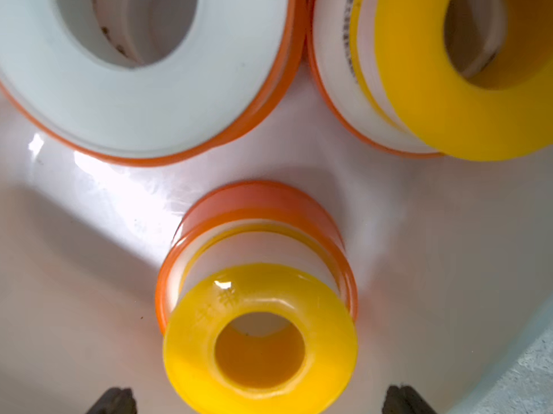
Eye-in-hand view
1. How much does the wrist need to advance for the fingertips to be even with the spool at (466,93) (millimeters)? Spell it out.
twenty-seven millimetres
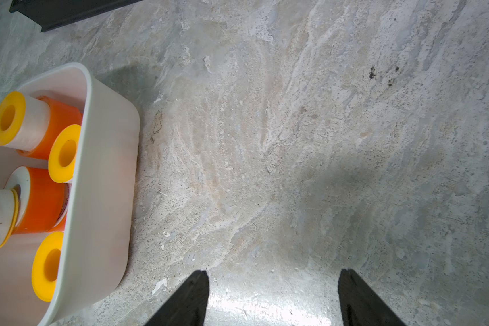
2. How much does the wrist need to advance for the fingertips to be even with the blank-faced spool at (40,193) (millimeters)? Spell it out.
one hundred nine millimetres
